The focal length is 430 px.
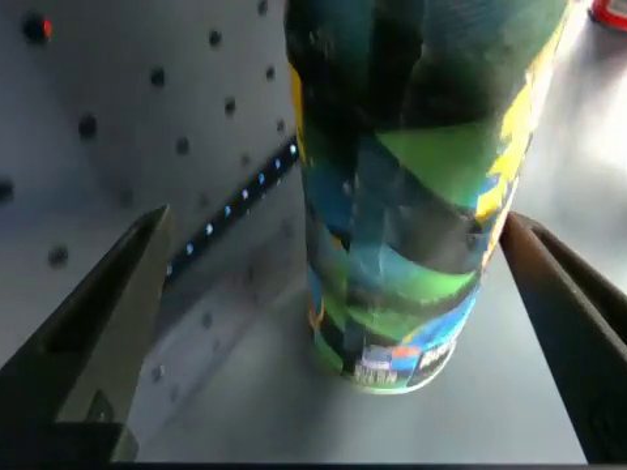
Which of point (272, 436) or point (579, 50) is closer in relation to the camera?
point (272, 436)

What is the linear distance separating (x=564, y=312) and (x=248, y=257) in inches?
5.05

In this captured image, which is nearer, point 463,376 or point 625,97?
point 463,376

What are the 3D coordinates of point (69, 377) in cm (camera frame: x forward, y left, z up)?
(7.0, 4.1, -2.4)

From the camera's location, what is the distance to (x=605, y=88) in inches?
12.83

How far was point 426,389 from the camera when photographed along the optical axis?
0.19 meters

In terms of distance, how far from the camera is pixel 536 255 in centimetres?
10.5

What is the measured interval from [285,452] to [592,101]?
320 millimetres

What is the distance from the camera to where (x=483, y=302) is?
0.22 metres

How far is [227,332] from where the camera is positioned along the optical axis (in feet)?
0.65

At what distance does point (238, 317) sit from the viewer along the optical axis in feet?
0.66

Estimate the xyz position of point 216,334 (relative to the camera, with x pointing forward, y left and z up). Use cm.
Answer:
(19.0, 4.3, -4.5)

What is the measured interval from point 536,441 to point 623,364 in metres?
0.12

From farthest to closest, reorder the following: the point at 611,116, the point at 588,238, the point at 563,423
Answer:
the point at 611,116, the point at 588,238, the point at 563,423

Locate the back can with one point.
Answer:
(414, 196)

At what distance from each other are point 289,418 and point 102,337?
0.13 m

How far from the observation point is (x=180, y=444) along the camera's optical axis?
0.593ft

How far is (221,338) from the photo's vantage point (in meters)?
0.20
